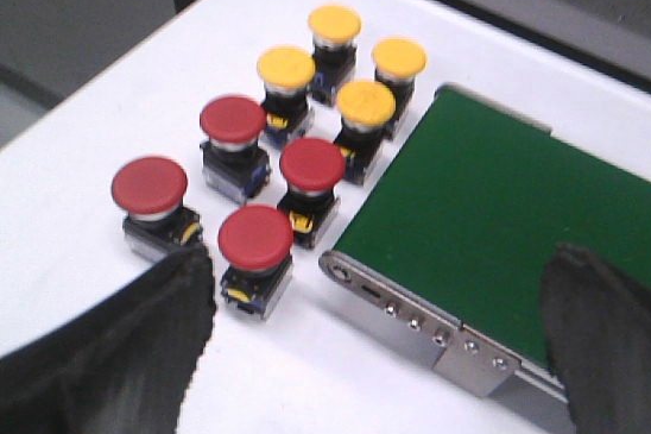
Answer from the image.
Tell me whether the red button at (257, 233) needs to go down or up in the image to reach the yellow button at (286, 67). -> Up
Is the yellow button at (286, 67) narrower than a width of 2 cm? (yes/no) -> No
I need to know whether the red button at (257, 233) is too wide for fingers that open to 1.5 cm. Is it? (yes/no) -> Yes
